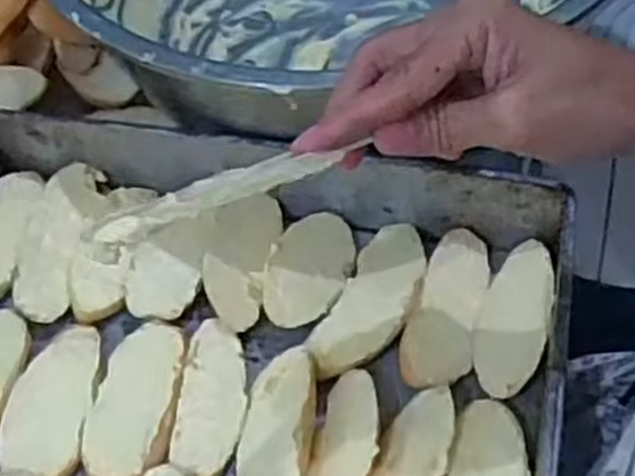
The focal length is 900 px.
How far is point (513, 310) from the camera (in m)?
0.481
